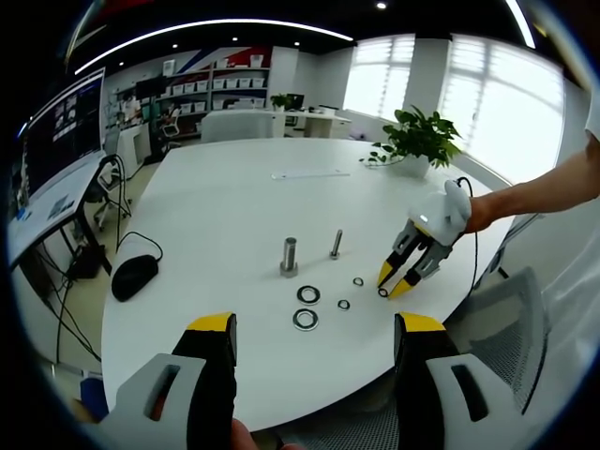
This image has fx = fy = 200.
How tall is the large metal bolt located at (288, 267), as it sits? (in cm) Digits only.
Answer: 6.8
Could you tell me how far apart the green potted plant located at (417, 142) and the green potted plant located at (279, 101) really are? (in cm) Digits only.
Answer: 284.2
